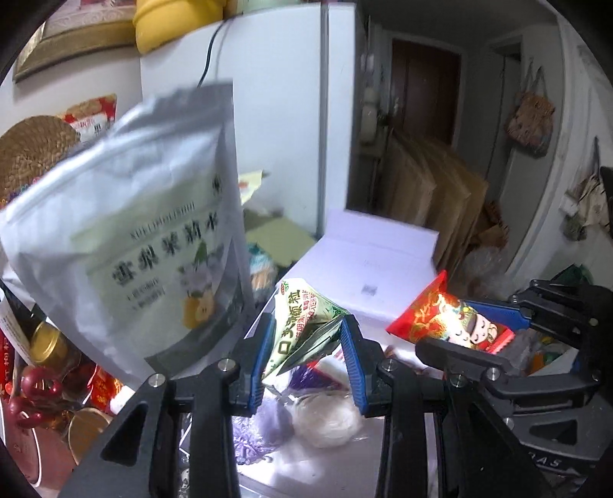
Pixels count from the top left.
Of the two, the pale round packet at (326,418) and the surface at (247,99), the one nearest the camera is the pale round packet at (326,418).
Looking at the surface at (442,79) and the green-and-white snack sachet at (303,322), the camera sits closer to the green-and-white snack sachet at (303,322).
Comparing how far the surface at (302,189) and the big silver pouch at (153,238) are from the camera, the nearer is the big silver pouch at (153,238).
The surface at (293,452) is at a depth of 18.2 cm.
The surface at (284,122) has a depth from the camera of 37.2 cm.
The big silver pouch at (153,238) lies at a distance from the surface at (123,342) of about 8.7 cm.
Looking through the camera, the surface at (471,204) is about 50.6 cm away.
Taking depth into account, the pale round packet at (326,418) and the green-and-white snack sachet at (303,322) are 16.1 cm apart.
